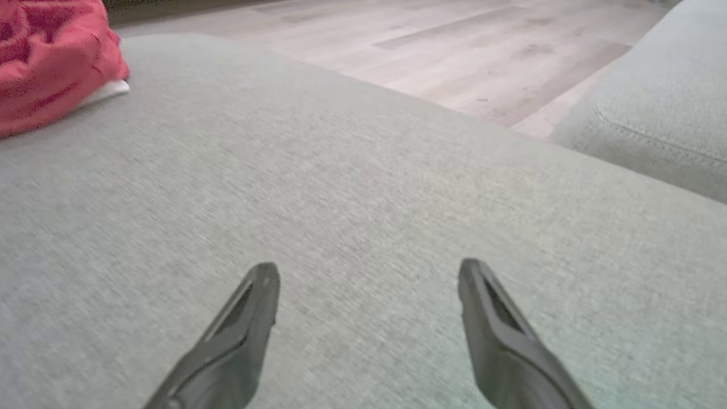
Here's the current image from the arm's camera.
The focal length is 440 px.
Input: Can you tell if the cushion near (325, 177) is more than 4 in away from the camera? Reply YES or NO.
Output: YES
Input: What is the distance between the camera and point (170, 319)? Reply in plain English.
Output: It's about 5.5 in away.
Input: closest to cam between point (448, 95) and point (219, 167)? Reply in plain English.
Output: Looks like point (219, 167).
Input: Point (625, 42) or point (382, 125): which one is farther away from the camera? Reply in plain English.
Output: It's point (625, 42).
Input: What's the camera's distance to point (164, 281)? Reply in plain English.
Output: Looks like 6.0 in.
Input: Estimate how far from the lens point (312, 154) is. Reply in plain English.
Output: It's about 9.2 in away.
